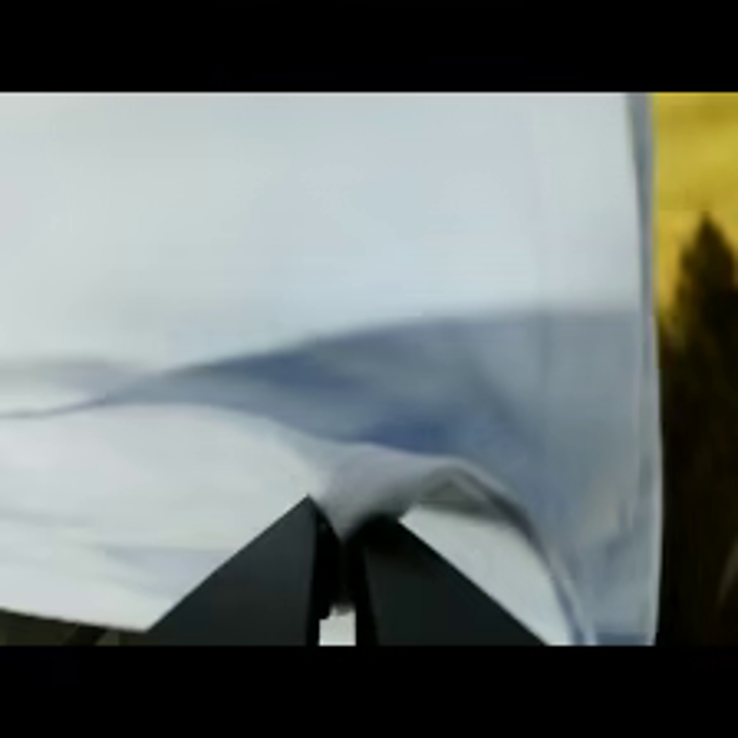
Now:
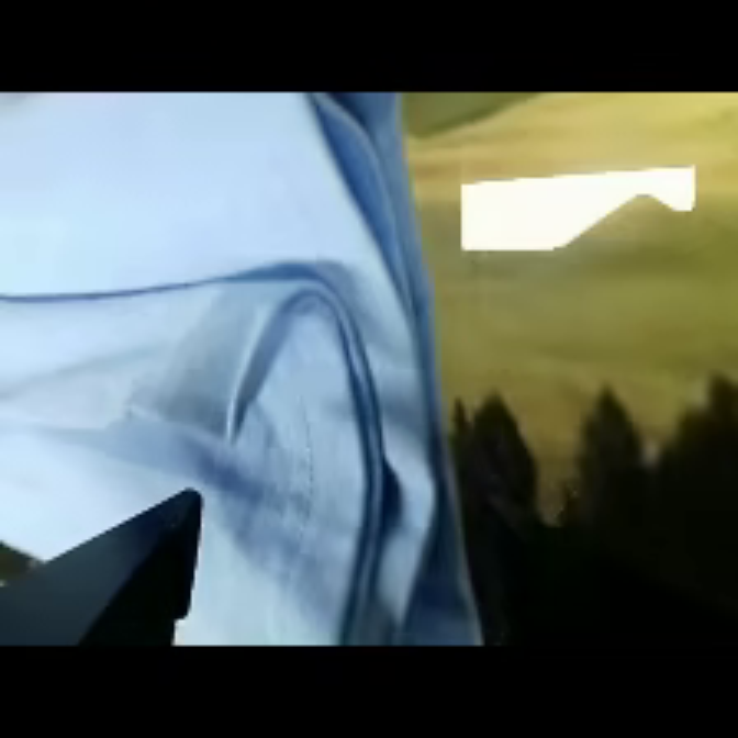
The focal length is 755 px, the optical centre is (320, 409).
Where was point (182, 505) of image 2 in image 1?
on the gripper
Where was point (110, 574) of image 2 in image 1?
on the gripper
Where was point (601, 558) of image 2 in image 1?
on the gripper
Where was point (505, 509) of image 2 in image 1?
on the gripper
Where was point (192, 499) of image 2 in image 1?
on the gripper
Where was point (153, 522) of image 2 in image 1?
on the gripper
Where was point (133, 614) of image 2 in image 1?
on the gripper
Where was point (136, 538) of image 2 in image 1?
on the gripper
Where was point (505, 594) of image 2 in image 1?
on the gripper
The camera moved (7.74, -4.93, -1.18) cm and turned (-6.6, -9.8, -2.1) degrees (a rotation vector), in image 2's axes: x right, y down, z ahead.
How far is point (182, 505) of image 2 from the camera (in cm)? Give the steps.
Match in image 1: it moves with the camera, so can't triangulate
Estimated depth ≈ 15.5 cm
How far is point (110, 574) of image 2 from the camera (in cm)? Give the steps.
Match in image 1: it moves with the camera, so can't triangulate
Estimated depth ≈ 12.1 cm
